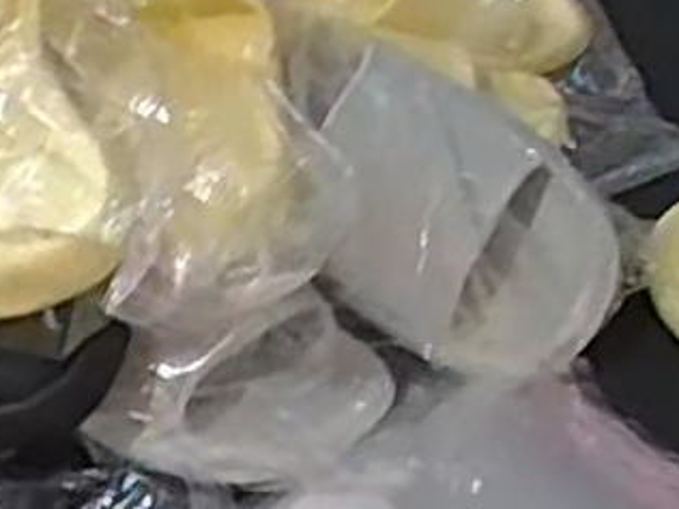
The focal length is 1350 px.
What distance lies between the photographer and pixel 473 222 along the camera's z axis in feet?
1.853

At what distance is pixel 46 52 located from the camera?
1.714 ft

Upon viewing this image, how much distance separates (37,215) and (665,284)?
299mm

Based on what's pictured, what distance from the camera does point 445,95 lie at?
23.65 inches

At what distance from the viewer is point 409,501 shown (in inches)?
20.75

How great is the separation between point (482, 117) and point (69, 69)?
0.609 ft

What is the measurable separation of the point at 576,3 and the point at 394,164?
0.892 ft

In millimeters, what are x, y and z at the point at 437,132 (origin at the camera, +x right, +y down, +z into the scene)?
(42, -52, 575)

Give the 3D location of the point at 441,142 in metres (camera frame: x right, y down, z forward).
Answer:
(0.043, -0.047, 0.570)

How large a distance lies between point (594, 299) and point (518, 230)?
4.4 cm

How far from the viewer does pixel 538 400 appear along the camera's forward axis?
1.847ft

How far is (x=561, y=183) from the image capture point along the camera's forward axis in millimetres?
603

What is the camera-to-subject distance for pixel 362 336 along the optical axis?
0.623m

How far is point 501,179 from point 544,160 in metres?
0.032

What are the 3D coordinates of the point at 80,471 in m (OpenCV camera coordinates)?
(-0.103, 0.086, 0.552)

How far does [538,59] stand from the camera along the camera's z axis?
2.465ft

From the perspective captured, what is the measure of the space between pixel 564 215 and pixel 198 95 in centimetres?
16.9

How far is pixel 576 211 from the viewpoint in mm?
600
